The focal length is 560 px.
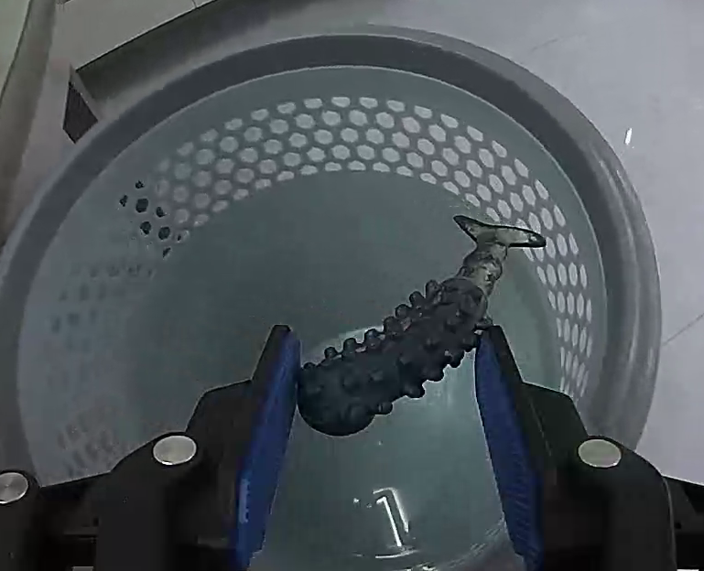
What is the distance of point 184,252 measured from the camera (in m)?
0.316

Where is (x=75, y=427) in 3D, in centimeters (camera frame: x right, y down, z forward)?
(-12.5, 6.7, 22.8)

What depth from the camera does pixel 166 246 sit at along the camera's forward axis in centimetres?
30.6

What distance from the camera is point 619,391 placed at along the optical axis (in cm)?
14.2

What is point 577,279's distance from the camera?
207mm

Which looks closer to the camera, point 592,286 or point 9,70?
point 592,286

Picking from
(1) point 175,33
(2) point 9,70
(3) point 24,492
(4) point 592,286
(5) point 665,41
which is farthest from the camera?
(1) point 175,33

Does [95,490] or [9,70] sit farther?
[9,70]

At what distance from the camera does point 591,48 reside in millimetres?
1177

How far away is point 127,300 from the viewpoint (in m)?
0.290

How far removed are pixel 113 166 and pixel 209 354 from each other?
0.149m

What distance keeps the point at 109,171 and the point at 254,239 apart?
10.5 cm

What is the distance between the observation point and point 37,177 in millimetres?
266

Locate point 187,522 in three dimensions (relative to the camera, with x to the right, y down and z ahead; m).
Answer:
(-0.023, 0.033, 0.070)

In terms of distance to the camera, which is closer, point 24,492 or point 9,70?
point 24,492

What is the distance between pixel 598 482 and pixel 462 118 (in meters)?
0.201

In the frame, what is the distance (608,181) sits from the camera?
0.565 ft

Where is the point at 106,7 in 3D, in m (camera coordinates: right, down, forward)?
(-0.609, -0.651, 1.151)

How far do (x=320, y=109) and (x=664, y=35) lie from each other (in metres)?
1.307

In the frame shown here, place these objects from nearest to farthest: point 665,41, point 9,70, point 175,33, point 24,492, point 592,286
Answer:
point 24,492 → point 592,286 → point 9,70 → point 665,41 → point 175,33

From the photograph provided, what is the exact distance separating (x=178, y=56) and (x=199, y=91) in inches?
52.80

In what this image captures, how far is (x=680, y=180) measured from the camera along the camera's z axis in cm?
96.3

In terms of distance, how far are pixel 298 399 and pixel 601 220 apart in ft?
0.394
